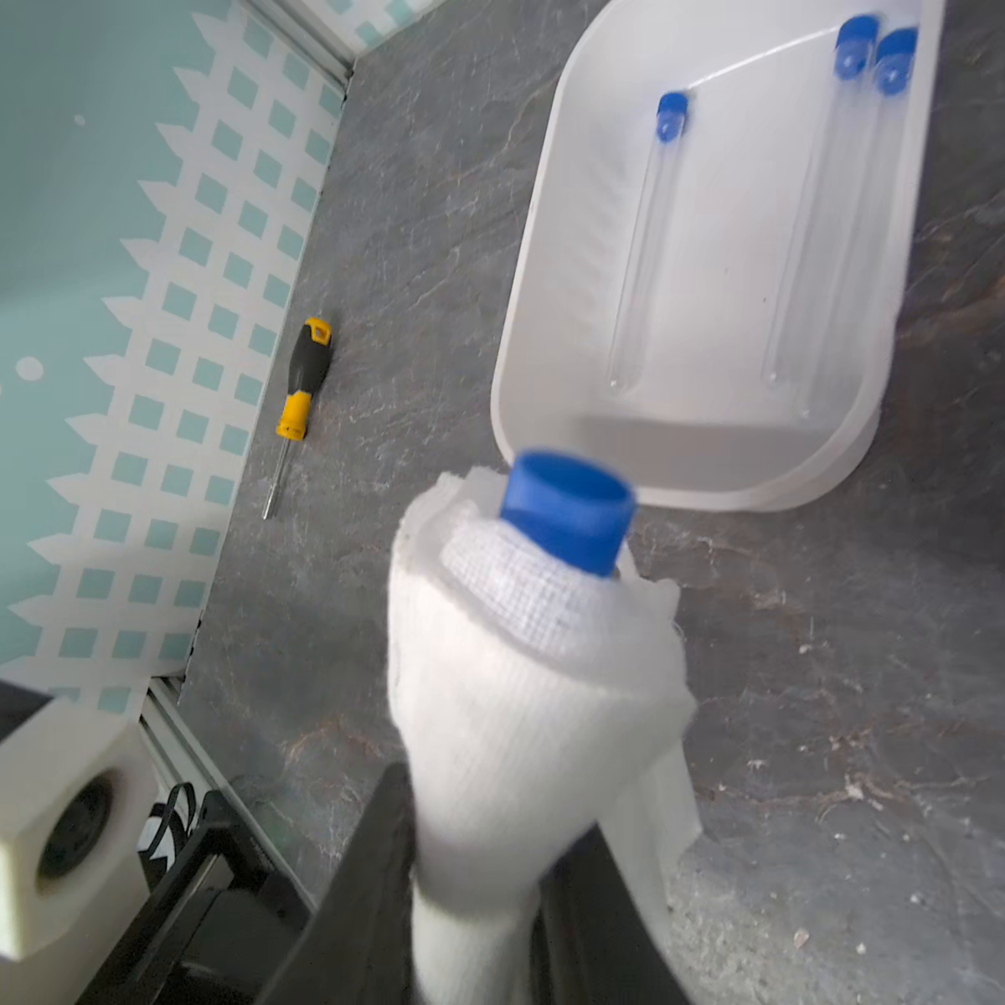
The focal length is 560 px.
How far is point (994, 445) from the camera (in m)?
0.180
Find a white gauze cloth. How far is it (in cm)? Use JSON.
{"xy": [501, 636], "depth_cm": 6.9}
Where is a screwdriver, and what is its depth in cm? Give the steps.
Pixel: (311, 353)
Edge pixels: (263, 518), (322, 320)
Apparent size = √((322 - 263)² + (518 - 320)²) = 207 px
Actual size ≈ 17.2 cm
Depth = focal length × actual size / apparent size = 560 × 17.2 / 207 = 46.5 cm
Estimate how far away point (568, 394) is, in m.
0.288
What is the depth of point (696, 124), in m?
0.270
